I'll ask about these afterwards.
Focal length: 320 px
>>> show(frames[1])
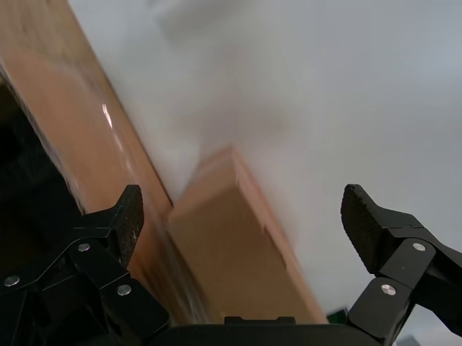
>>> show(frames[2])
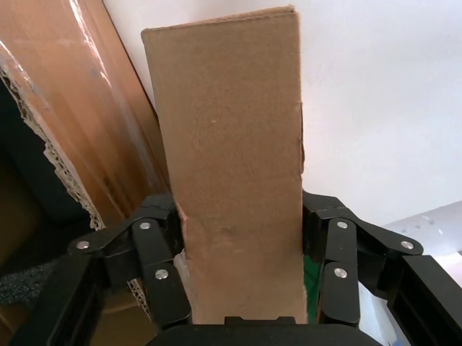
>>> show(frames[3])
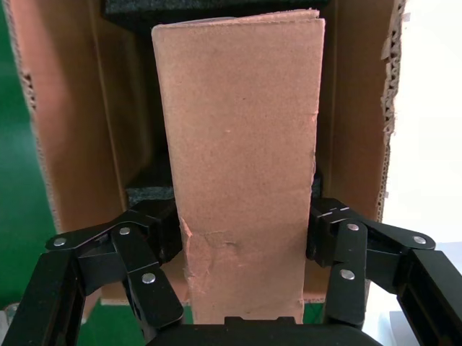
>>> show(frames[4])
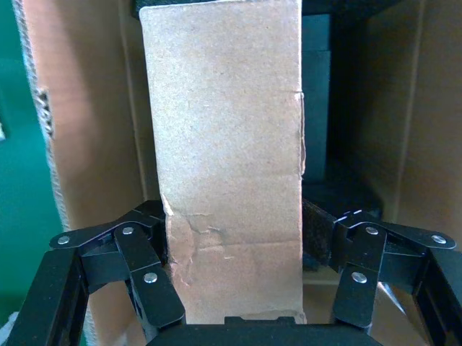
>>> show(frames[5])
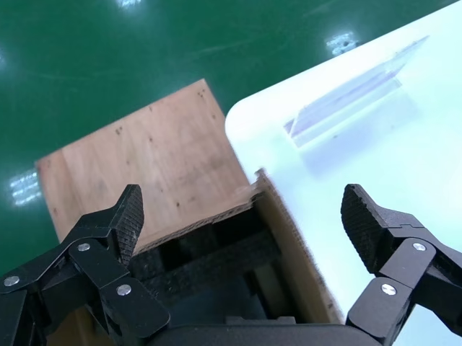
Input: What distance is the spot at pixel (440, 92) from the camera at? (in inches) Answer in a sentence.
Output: The spot at pixel (440, 92) appears at a camera distance of 16.8 inches.
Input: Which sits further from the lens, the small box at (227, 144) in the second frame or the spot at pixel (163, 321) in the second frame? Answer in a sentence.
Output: Of the spot at pixel (163, 321) in the second frame and the small box at (227, 144) in the second frame, the one farther from the camera is the small box at (227, 144) in the second frame.
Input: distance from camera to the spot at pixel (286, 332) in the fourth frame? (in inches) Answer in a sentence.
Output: The camera depth at the spot at pixel (286, 332) in the fourth frame is 2.9 inches.
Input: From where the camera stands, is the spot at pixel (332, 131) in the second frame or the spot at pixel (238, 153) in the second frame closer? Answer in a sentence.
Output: Weighing the spot at pixel (332, 131) in the second frame against the spot at pixel (238, 153) in the second frame for camera distance, the nearer is the spot at pixel (238, 153) in the second frame.
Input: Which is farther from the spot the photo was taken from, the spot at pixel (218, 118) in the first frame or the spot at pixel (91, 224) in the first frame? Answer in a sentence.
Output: Between the spot at pixel (218, 118) in the first frame and the spot at pixel (91, 224) in the first frame, the greater distance from the camera belongs to the spot at pixel (218, 118) in the first frame.
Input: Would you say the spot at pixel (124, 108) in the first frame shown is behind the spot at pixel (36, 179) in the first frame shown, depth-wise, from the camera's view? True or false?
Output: true
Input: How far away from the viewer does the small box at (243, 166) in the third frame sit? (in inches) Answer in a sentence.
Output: The distance from the camera to the small box at (243, 166) in the third frame is 4.7 inches.
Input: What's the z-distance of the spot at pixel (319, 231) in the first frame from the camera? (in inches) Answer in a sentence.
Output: Along the camera's viewing axis, the spot at pixel (319, 231) in the first frame is 16.7 inches out.
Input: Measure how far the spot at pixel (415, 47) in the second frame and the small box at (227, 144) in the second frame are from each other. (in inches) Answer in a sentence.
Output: The segment joining the spot at pixel (415, 47) in the second frame and the small box at (227, 144) in the second frame has a length of 11.2 inches.
